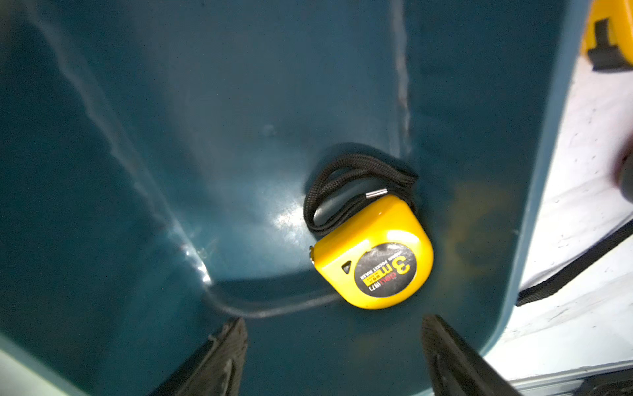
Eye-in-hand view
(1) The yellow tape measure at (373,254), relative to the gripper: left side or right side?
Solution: right
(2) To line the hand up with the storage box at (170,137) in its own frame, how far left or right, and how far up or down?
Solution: left: 2.8in and up: 2.6in
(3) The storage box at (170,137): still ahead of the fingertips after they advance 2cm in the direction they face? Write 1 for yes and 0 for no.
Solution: 1
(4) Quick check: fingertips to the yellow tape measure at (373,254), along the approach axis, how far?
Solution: 1.2in
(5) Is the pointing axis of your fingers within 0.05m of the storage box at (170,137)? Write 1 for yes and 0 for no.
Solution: 0
